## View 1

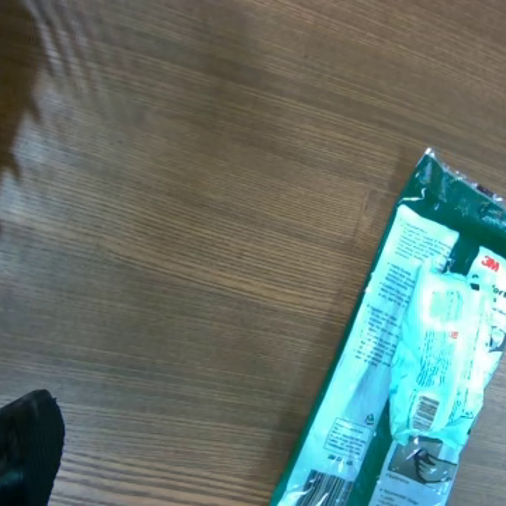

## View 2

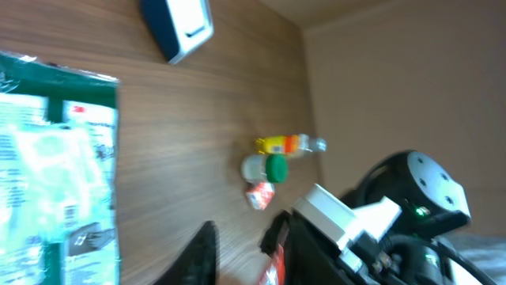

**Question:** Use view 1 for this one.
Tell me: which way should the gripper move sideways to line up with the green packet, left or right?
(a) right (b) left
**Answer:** (a)

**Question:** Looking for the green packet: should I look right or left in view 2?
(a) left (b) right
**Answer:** (a)

